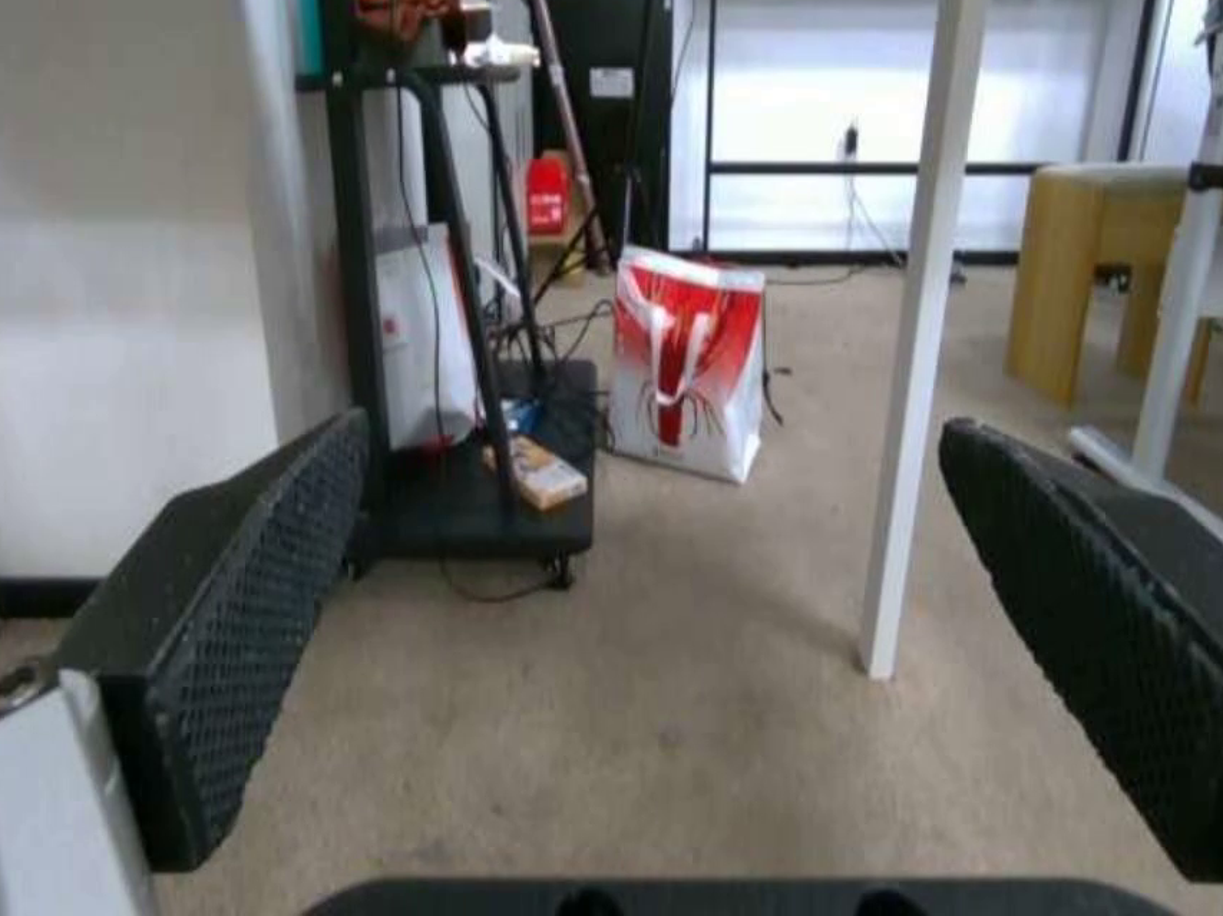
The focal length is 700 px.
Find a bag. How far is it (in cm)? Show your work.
Pixel: (687, 318)
Opposite edges: (614, 361), (761, 368)
Apparent size = √((761 − 614)² + (368 − 361)²) = 147 px
True size ≈ 28.7 cm
Distance = focal length × true size / apparent size = 700 × 28.7 / 147 = 136.7 cm
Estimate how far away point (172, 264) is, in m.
0.889
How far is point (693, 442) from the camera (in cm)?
136.5
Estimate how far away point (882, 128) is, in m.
2.847
